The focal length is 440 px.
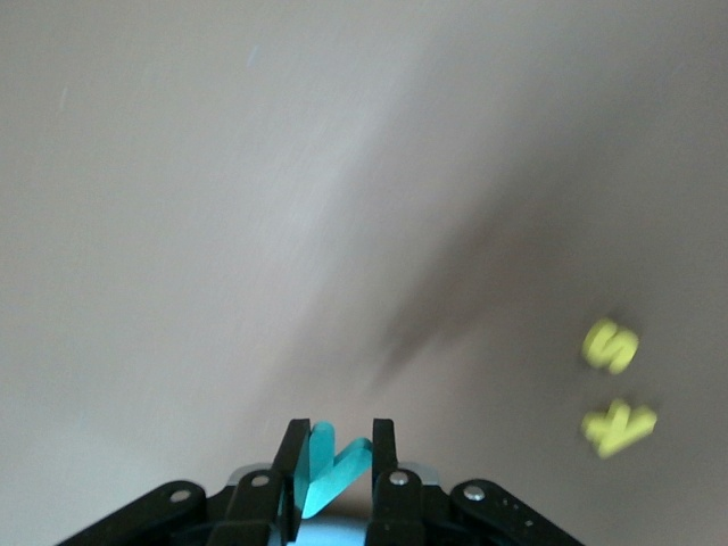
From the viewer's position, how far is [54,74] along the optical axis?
0.747 feet

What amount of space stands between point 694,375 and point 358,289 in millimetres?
191

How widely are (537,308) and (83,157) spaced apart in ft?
0.85

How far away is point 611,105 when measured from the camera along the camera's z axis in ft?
0.70

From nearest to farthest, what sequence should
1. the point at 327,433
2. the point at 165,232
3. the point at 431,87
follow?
the point at 327,433, the point at 431,87, the point at 165,232

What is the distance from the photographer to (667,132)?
0.703 feet

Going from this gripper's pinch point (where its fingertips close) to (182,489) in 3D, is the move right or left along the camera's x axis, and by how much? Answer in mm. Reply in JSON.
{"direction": "left", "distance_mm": 36}

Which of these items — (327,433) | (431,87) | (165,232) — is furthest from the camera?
(165,232)

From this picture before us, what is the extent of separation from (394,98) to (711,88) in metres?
0.15

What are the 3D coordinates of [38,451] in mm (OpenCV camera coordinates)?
(-211, 111, 281)

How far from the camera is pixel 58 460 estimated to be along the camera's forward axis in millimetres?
281

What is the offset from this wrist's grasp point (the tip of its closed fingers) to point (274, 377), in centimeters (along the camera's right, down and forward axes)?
(-4.4, -0.4, 9.3)

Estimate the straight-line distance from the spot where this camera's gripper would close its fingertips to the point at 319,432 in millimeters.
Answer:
17

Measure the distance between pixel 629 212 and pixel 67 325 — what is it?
0.32m

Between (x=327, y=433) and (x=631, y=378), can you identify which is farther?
(x=631, y=378)

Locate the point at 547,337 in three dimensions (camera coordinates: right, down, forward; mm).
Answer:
(99, 33, 241)

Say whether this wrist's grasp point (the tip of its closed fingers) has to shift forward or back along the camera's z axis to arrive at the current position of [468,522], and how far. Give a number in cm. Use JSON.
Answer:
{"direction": "back", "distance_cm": 6.1}

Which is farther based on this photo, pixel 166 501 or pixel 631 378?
pixel 631 378

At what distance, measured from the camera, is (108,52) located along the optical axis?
22.4 cm

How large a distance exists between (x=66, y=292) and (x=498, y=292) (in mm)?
247

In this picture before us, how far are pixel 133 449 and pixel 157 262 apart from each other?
12.4 cm

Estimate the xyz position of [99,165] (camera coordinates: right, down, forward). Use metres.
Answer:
(-0.145, -0.061, 0.237)

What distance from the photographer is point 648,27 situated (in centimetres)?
20.5

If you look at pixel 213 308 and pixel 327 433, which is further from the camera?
pixel 213 308

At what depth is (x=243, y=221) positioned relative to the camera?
0.24m

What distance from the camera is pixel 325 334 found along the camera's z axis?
25.0 cm

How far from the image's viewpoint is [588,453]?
0.26 meters
